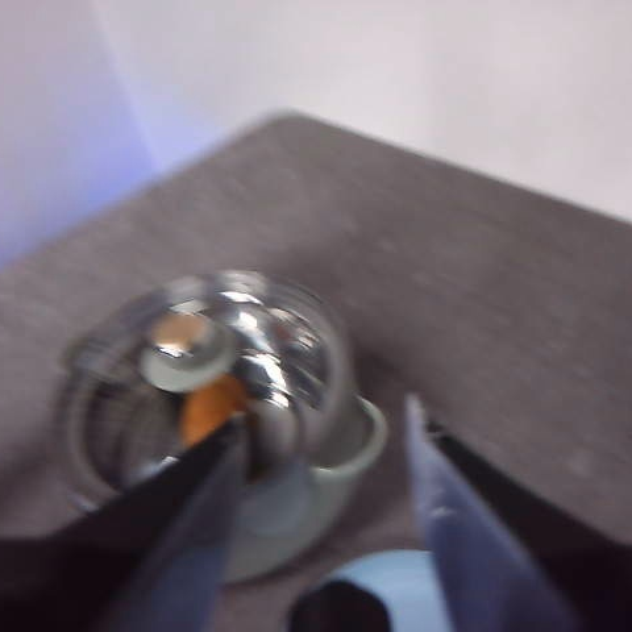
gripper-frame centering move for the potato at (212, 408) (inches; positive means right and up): (-3.8, -7.0)
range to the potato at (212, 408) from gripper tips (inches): 14.7
